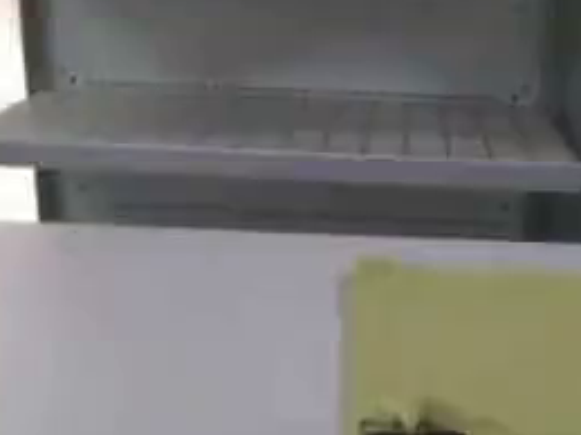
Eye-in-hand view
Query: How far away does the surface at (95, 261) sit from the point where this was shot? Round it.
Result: 0.5 metres
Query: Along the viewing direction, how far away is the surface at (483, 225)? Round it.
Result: 1.3 metres
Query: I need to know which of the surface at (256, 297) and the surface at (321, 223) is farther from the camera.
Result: The surface at (321, 223)
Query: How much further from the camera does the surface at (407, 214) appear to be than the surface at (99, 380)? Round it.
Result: 1.0 metres
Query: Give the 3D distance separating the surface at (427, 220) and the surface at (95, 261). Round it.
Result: 0.9 metres
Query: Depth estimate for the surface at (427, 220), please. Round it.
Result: 1.4 metres
